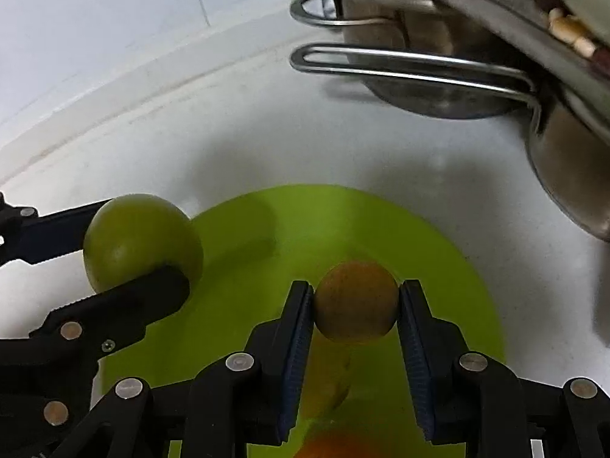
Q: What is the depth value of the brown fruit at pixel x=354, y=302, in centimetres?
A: Around 10.6 centimetres.
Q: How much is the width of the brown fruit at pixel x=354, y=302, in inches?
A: Best guess: 1.0 inches.
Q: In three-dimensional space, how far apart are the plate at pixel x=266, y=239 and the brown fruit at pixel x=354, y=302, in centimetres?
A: They're about 12.8 centimetres apart.
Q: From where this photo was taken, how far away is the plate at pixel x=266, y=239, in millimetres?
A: 223 millimetres.
